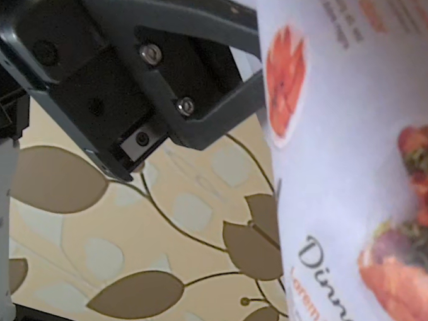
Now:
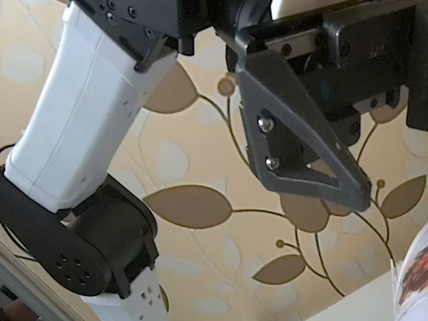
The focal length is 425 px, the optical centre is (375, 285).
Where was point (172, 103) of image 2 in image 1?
[83, 198]
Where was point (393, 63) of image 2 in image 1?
moved
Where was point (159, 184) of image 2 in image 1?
[98, 285]
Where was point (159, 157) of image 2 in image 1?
[89, 257]
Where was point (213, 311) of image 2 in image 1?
out of view
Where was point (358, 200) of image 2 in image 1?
moved
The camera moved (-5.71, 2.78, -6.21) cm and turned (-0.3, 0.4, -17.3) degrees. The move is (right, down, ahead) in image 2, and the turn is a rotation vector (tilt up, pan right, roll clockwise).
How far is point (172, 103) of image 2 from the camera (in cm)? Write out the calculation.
Same point in image 1: (83, 198)
Lens distortion: small, but non-square pixels can throw off triangulation
Depth by eye ≈ 71.8 cm
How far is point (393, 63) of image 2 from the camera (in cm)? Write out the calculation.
Same point in image 1: it moved, so can't triangulate
Depth by eye ≈ 25.0 cm
